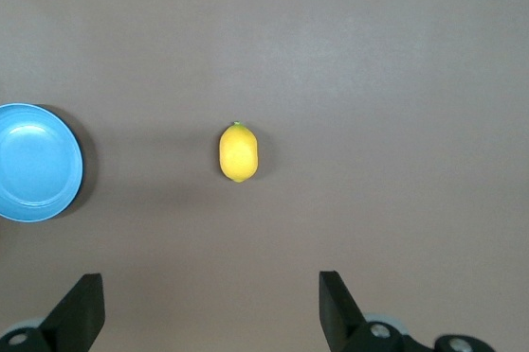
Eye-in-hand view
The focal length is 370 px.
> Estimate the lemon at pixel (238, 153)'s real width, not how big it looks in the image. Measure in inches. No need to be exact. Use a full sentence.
The lemon at pixel (238, 153) measures 2 inches across.
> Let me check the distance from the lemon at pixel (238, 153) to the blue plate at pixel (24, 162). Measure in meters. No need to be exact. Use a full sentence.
Going straight from the lemon at pixel (238, 153) to the blue plate at pixel (24, 162) covers 0.37 meters.
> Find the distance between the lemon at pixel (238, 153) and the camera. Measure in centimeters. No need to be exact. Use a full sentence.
Seen from the camera, the lemon at pixel (238, 153) lies at a depth of 54 centimeters.
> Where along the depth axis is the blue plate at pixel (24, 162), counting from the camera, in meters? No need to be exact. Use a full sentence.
The distance from the camera to the blue plate at pixel (24, 162) is 0.61 meters.
